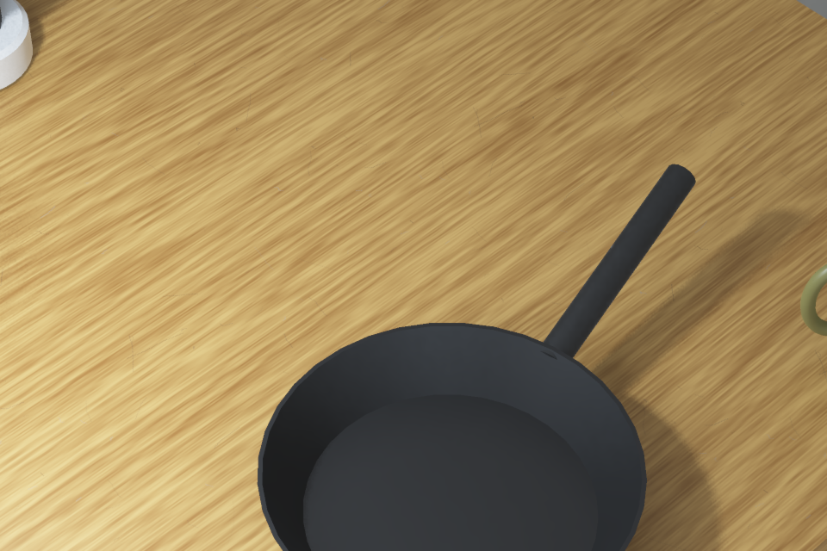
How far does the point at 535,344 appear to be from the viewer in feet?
4.855

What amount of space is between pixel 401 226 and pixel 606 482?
0.883ft

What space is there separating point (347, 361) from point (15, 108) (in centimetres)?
37.3

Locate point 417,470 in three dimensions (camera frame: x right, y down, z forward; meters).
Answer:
(0.002, 0.125, 1.460)

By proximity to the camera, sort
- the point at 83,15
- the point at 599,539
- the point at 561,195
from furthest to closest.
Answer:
the point at 83,15
the point at 561,195
the point at 599,539

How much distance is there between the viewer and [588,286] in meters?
1.502

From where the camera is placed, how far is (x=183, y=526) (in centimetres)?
143.4

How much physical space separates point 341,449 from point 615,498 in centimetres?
18.0

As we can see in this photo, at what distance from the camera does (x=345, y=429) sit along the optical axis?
4.863 ft

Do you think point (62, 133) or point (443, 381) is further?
point (62, 133)

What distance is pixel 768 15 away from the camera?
5.795ft

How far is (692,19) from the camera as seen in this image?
5.783 feet

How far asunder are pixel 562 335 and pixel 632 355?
7.3cm

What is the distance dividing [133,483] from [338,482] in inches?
5.14

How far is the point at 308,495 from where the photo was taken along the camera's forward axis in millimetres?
1446

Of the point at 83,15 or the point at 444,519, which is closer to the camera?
the point at 444,519

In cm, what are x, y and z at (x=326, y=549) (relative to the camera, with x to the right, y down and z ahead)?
(-5.4, 17.0, 141.8)

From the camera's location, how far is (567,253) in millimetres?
1595

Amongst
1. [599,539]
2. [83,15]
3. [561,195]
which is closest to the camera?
[599,539]

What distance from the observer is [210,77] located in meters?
1.712

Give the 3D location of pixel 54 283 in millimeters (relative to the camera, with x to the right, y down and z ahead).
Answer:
(-246, 6, 1571)

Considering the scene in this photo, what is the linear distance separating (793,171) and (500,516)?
382 mm

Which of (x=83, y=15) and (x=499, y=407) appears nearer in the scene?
(x=499, y=407)
